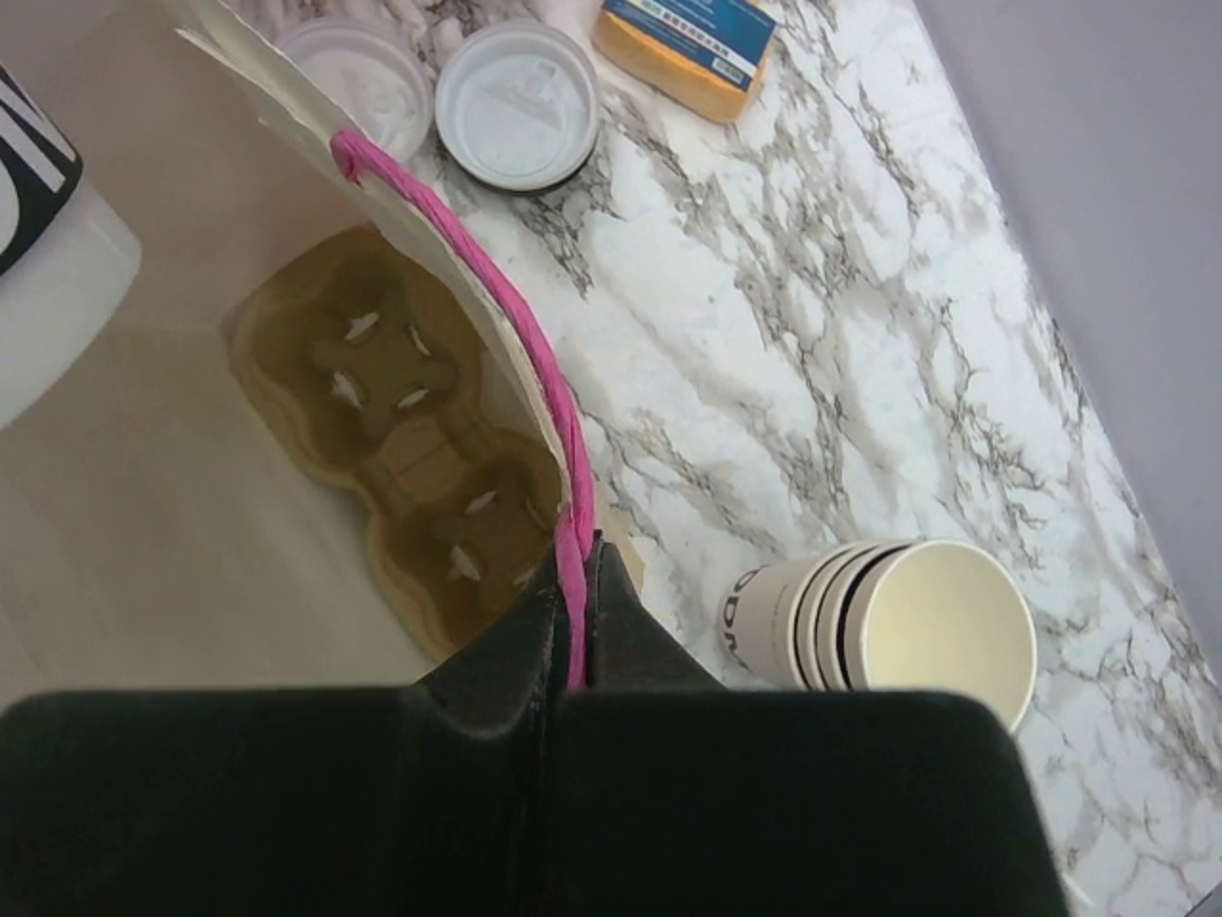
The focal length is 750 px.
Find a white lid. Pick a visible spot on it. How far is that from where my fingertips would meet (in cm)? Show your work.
Where the fingertips would meet: pixel (585, 562), depth ≈ 14.9 cm
White lid: pixel (520, 86), depth ≈ 42.6 cm
Ahead = object depth - fingertip depth = 42.6 - 14.9 = 27.7 cm
Right of the fingertips ≈ -4.9 cm
Down from the fingertips ≈ -23.4 cm
Total distance = √(ahead² + right² + down²) = √(27.7² + (-4.9)² + (-23.4)²) = 36.6 cm
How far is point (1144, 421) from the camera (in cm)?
52.7
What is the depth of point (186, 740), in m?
0.033
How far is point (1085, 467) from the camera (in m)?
0.543
